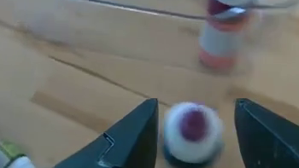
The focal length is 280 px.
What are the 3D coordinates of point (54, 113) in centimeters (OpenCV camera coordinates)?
(-8.1, 2.5, 25.1)

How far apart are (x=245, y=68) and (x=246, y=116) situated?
176mm

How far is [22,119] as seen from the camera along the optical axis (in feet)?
0.824

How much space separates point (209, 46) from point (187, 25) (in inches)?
2.51

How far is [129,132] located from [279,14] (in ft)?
0.859

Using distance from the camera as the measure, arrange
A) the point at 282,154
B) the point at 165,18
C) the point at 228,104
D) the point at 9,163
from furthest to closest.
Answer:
the point at 165,18
the point at 228,104
the point at 9,163
the point at 282,154

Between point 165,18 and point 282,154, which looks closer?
point 282,154

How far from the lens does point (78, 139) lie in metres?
0.239

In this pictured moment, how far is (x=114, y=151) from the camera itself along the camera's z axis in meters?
0.068

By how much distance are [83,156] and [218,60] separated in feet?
0.634

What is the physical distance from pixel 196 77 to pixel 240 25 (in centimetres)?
7.4

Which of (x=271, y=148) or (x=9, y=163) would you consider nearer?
(x=271, y=148)

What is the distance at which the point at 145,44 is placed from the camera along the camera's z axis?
275 millimetres

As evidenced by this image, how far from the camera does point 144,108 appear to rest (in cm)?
9.7

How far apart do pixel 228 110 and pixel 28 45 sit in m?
0.203

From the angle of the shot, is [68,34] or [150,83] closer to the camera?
[150,83]

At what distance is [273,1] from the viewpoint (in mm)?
288

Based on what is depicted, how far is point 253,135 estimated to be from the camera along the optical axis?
3.41 inches

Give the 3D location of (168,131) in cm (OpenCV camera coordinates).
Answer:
(1.0, 2.3, 13.5)

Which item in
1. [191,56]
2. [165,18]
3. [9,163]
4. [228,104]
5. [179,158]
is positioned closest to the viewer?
[179,158]

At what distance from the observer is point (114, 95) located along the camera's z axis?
0.254m

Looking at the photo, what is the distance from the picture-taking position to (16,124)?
25.0 cm

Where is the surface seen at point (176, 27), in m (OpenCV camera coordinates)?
(0.028, -0.059, 0.281)
